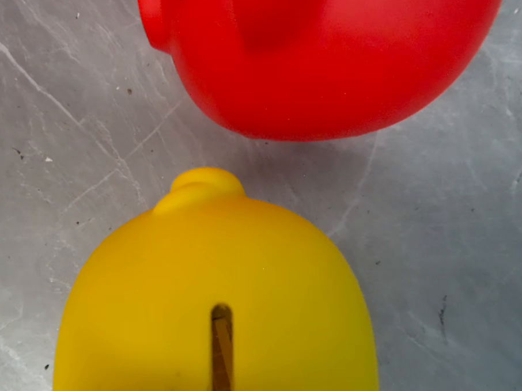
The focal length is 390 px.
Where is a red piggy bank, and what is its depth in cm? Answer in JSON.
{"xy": [317, 9], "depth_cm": 9.8}
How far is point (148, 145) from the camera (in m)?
0.19
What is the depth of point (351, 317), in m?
0.10
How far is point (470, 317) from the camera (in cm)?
18.2
